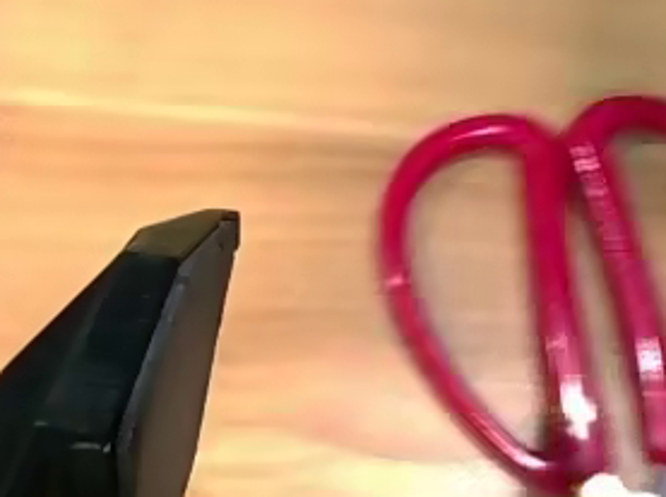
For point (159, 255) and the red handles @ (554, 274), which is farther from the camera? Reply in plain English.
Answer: The red handles @ (554, 274) is farther.
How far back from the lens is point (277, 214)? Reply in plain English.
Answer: That's 0.213 meters.
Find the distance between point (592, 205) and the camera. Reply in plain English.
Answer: The depth is 0.201 meters.
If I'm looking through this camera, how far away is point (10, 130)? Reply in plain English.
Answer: That's 0.224 meters.
